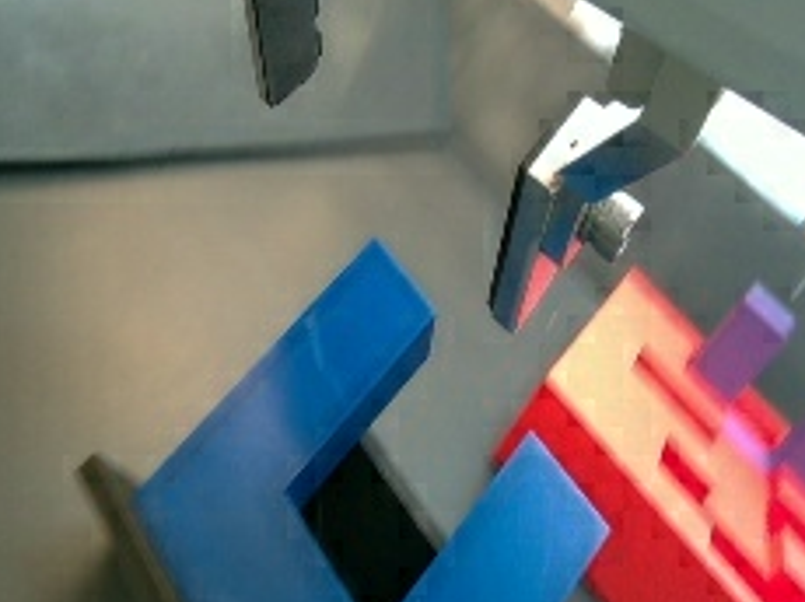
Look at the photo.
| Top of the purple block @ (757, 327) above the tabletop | 109mm. |
